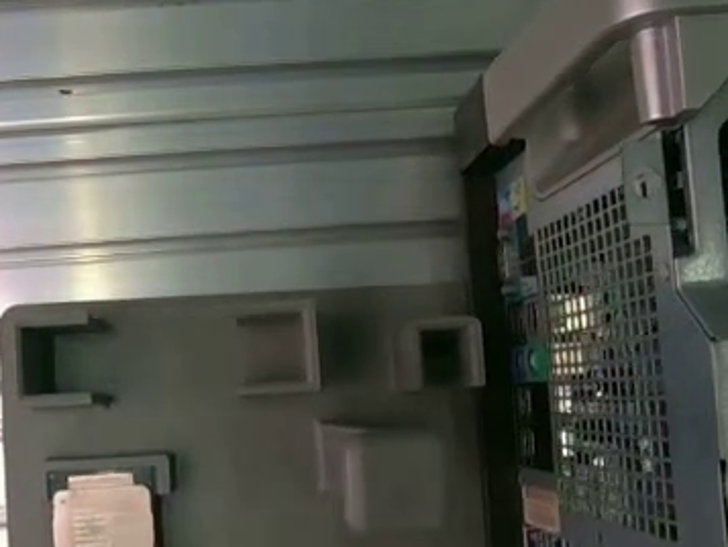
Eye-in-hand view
Distance, point (506,235) to point (123,45), in mm? Digits only.
198

Distance, point (441,143) to point (68,284), in mm? Digits only.
188

Distance, point (565,129) to point (125,196), in mm? Digits only.
195

